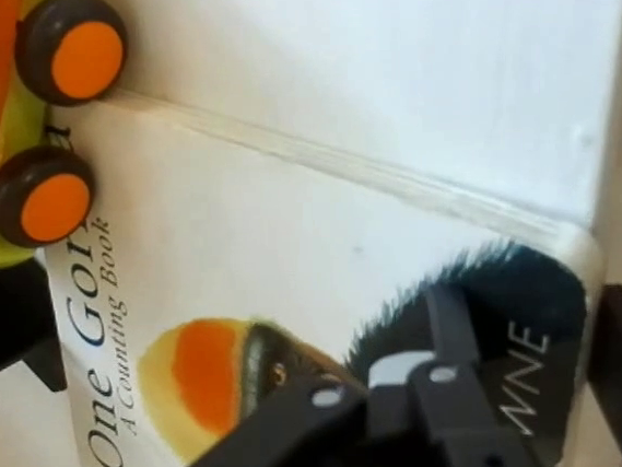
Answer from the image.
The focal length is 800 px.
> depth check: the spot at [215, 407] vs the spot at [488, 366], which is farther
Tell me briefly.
Farther: the spot at [215, 407]
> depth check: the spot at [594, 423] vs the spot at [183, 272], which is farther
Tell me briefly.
Farther: the spot at [183, 272]
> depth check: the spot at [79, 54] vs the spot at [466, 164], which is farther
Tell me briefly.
Farther: the spot at [79, 54]
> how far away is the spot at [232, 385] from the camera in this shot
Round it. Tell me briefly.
Around 24cm.
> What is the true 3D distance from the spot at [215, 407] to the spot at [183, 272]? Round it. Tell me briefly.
Around 4cm, point to point.
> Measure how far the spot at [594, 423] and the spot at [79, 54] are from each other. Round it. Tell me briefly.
About 15cm.
